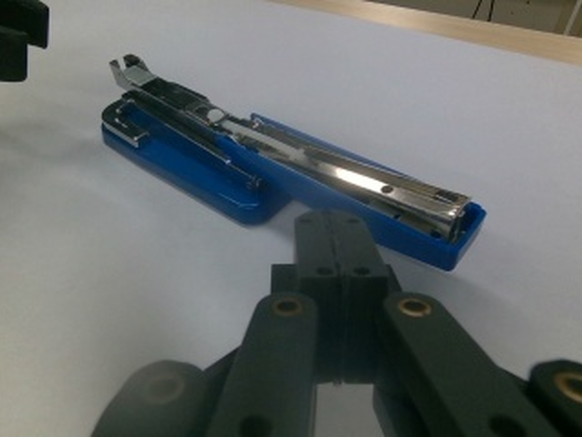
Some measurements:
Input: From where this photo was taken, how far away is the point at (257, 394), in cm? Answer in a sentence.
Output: It's about 5 centimetres away.
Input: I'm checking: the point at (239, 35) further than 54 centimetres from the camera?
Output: No.
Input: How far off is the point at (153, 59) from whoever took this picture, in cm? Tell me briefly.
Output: Estimated at 32 centimetres.
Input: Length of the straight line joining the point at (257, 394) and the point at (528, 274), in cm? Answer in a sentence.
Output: That's roughly 14 centimetres.
